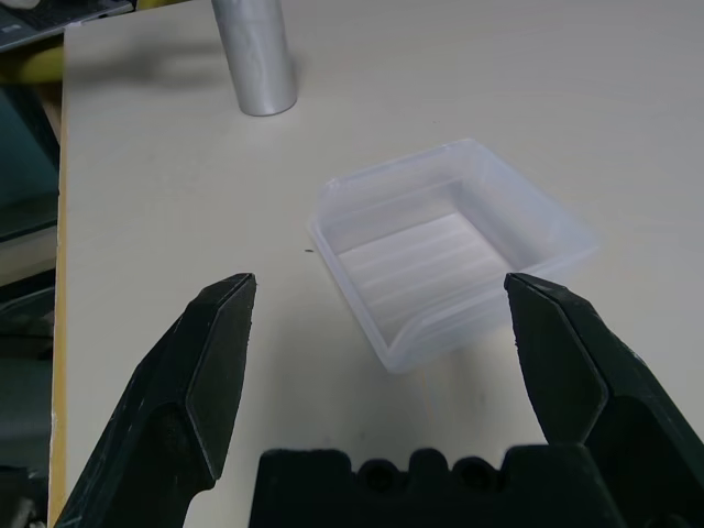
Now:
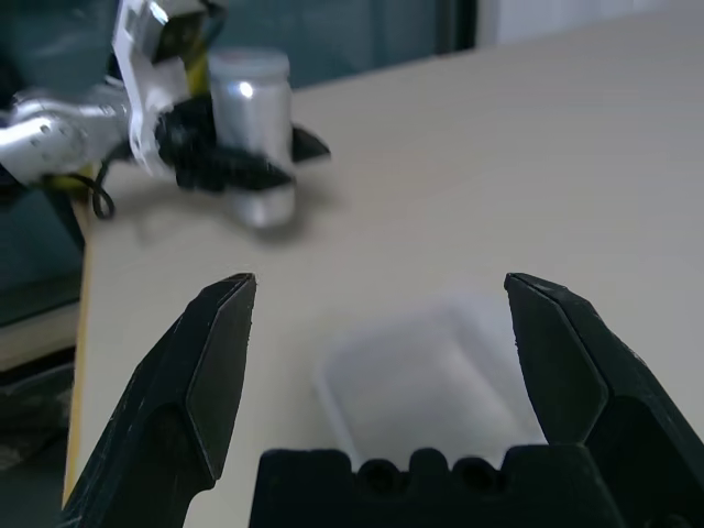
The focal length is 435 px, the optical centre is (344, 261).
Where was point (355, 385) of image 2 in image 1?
[353, 253]
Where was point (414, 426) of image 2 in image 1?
[413, 287]
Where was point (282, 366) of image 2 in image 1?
[277, 238]
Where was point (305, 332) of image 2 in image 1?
[300, 208]
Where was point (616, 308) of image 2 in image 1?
[619, 187]
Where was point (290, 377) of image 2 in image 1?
[286, 247]
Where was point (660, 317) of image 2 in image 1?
[663, 195]
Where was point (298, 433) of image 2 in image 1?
[295, 296]
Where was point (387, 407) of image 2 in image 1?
[386, 271]
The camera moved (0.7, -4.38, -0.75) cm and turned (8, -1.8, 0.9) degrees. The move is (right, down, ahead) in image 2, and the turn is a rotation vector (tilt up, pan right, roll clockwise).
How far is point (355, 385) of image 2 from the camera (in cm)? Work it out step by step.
Same point in image 1: (353, 253)
Lens distortion: small
Without the rotation = (353, 253) rotated by (-8, 1.8, -0.9) degrees = (367, 314)
Parallax in y = 314 − 385 = -71 px
Pixels from centre = 314 − 261 = 53 px
Depth = (focal length × move down − pixels from centre × move ahead) ÷ parallax = (435 × (-4.38) − 53 × (-0.75)) ÷ (-71) = (-1905.3 − (-39.75)) ÷ (-71) = -1865.55 ÷ (-71) = 26.3 cm
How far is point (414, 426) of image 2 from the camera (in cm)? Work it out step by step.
Same point in image 1: (413, 287)
Lens distortion: small
Without the rotation = (413, 287) rotated by (-8, 1.8, -0.9) degrees = (429, 348)
Parallax in y = 348 − 426 = -78 px
Pixels from centre = 348 − 261 = 87 px
Depth = (focal length × move down − pixels from centre × move ahead) ÷ parallax = (435 × (-4.38) − 87 × (-0.75)) ÷ (-78) = (-1905.3 − (-65.25)) ÷ (-78) = -1840.05 ÷ (-78) = 23.6 cm
